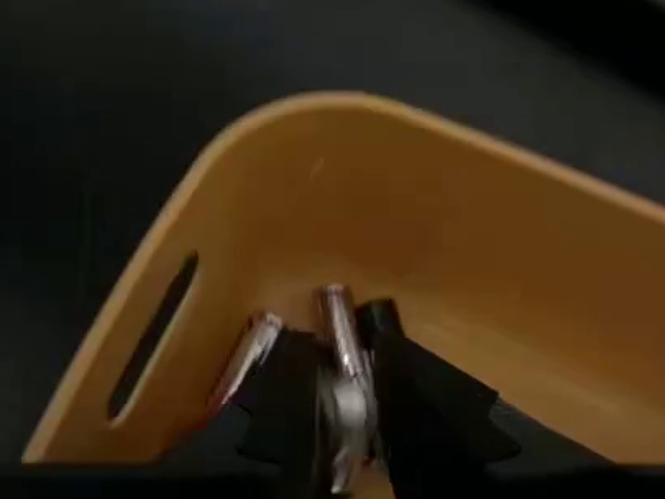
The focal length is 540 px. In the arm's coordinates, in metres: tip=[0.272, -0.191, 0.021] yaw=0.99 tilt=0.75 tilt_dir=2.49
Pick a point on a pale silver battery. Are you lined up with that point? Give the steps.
Pale silver battery: pixel (340, 366)
Where the gripper would land if lowered straight down: (332, 356)
Gap right in the image ≈ 0.002 m
Gap up in the image ≈ -0.003 m
Image right, in the arm's axes = (cos(yaw), sin(yaw)) = (cos(0.99), sin(0.99)) = (0.549, 0.836)
Image up, in the arm's axes = (-sin(yaw), cos(yaw)) = (-0.836, 0.549)
Move = gap right * image right + gap up * image up = 0.002 * (0.549, 0.836) + (-0.003) * (-0.836, 0.549) = (0.004, 0.000) m
Target = tip + move = (0.272, -0.191) + (0.004, 0.000) = (0.276, -0.191) m
Distance to move = sqrt(0.004^2 + 0.000^2) = 0.004 m
Lined up (within 0.02 m)? 0.004 < 0.02, so yes
